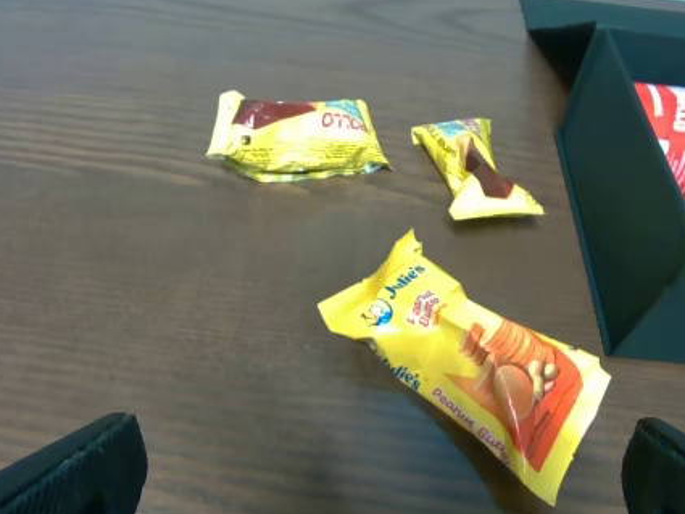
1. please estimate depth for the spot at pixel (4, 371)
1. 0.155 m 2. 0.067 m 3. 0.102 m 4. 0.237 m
4.
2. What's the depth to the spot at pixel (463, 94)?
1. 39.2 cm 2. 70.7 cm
1.
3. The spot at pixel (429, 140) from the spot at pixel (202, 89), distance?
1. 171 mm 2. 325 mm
1.
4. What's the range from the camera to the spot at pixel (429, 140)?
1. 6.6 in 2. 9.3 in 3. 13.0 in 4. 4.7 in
3.
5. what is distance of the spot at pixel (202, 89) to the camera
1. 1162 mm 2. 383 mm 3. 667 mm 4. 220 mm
2.
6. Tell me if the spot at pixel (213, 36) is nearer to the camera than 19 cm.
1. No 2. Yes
1.
